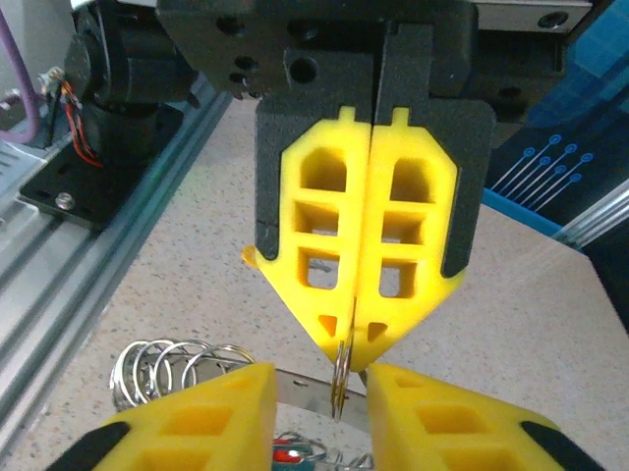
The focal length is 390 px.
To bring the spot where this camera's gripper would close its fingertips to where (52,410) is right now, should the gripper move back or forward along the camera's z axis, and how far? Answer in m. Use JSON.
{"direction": "forward", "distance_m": 0.144}

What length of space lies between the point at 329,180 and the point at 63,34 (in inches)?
21.23

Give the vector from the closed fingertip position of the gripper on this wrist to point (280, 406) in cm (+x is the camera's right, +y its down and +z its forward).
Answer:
(-2.9, 9.7, 20.7)

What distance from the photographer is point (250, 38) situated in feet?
0.29

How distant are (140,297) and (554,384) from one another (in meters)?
0.47

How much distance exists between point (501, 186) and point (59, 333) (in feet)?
2.43

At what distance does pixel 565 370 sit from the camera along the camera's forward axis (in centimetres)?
48.4

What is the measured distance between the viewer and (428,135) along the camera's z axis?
82mm

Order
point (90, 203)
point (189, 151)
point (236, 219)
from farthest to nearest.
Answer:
point (189, 151) → point (236, 219) → point (90, 203)

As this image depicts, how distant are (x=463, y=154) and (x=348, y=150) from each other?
0.081 feet

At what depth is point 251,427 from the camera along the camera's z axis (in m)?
0.06

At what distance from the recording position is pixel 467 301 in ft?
1.59

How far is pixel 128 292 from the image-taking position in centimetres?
30.4

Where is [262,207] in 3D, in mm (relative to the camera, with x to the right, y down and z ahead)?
(-12, -7, 90)

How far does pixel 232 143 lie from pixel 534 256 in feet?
1.69

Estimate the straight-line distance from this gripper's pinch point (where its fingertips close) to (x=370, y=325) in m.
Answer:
0.02

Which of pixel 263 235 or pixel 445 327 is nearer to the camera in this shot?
pixel 263 235

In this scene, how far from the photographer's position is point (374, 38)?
0.08 metres

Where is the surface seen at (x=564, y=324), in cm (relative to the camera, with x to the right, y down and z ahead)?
(35.8, 12.2, 54.9)

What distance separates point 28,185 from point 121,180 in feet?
0.23

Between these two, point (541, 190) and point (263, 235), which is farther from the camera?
point (541, 190)

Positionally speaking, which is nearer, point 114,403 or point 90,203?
point 114,403

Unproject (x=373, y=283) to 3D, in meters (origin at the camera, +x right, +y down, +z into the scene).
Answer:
(0.014, 0.010, 0.092)

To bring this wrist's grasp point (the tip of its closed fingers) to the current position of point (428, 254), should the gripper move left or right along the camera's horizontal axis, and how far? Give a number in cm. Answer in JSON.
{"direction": "right", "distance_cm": 2.5}

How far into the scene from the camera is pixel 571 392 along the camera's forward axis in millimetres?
461

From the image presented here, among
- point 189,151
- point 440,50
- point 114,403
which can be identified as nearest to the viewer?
point 440,50

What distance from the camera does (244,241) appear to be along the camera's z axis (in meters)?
0.39
